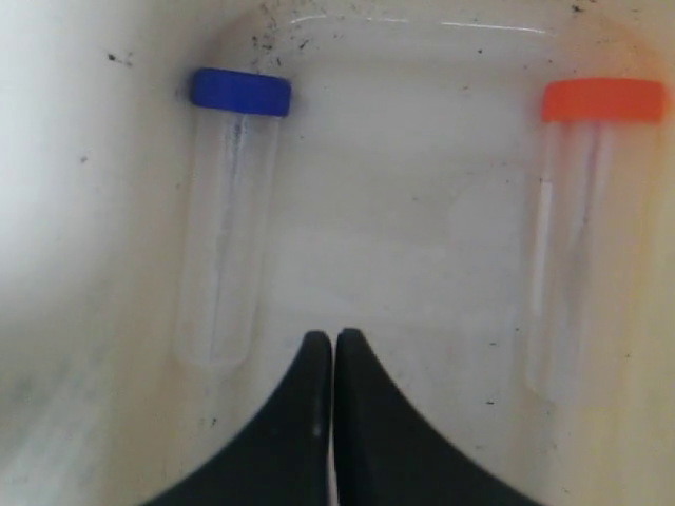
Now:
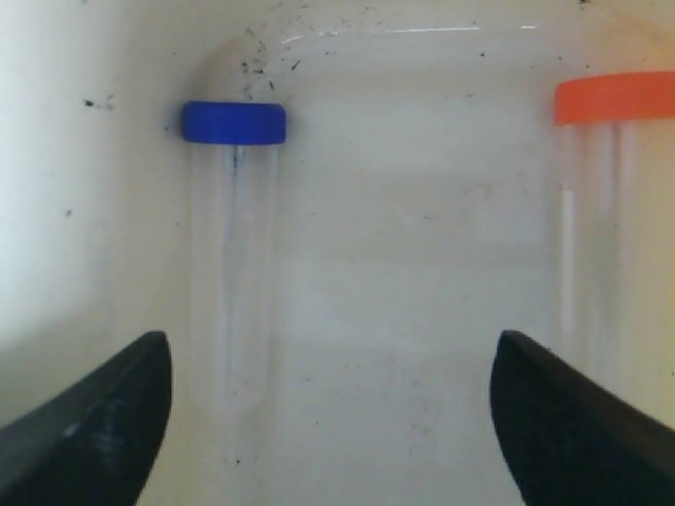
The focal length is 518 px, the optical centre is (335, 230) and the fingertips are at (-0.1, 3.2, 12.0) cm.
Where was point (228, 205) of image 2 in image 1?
[228, 170]
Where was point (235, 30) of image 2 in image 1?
[251, 4]
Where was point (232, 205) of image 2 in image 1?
[232, 171]
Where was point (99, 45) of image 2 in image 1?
[126, 3]
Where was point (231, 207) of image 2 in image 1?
[231, 174]
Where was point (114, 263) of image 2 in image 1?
[119, 215]
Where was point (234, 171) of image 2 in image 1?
[237, 139]
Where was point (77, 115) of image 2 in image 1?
[99, 67]
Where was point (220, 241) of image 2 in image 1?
[218, 205]
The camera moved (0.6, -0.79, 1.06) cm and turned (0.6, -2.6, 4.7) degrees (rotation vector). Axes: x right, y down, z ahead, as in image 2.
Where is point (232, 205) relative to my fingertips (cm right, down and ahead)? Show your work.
Match in image 1: (232, 171)
Lens distortion: small
With the camera's turn undone = (232, 171) rotated by (-0.6, 2.6, -4.7) degrees = (252, 185)
Disparity in x = 252 - 232 = 20 px
Pixels from centre = 252 - 335 = -83 px
Depth = (focal length × move right - pixels from centre × move ahead) / disparity = (518 × 0.6 - (-83) × 1.06) / 20 = (310.8 - (-87.98)) / 20 = 398.78 / 20 = 19.9 cm
Right of the camera = (x - centre x) × depth / focal length = (232 - 335) × 19.9 / 518 = -4.0 cm
Down from the camera = (y - centre y) × depth / focal length = (205 - 230) × 19.9 / 518 = -1.0 cm
From the fingertips = (right, down, depth) - fingertips = (-4.0, -1.0, 19.9) - (-0.1, 3.2, 12.0) = (-3.9, -4.2, 7.9) cm
Would closing now pinch that exact spot? no
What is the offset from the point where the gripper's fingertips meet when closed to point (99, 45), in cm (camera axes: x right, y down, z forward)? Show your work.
Match in image 1: (126, 3)
Lens distortion: small
With the camera's turn undone = (126, 3) rotated by (-0.6, 2.6, -4.7) degrees = (137, 30)
Disparity in x = 137 - 99 = 38 px
Pixels from centre = 137 - 335 = -198 px
Depth = (focal length × move right - pixels from centre × move ahead) / disparity = (518 × 0.6 - (-198) × 1.06) / 38 = (310.8 - (-209.88)) / 38 = 520.68 / 38 = 13.7 cm
Right of the camera = (x - centre x) × depth / focal length = (99 - 335) × 13.7 / 518 = -6.2 cm
Down from the camera = (y - centre y) × depth / focal length = (45 - 230) × 13.7 / 518 = -4.9 cm
From the fingertips = (right, down, depth) - fingertips = (-6.2, -4.9, 13.7) - (-0.1, 3.2, 12.0) = (-6.1, -8.1, 1.7) cm
Would closing now pinch that exact spot? no
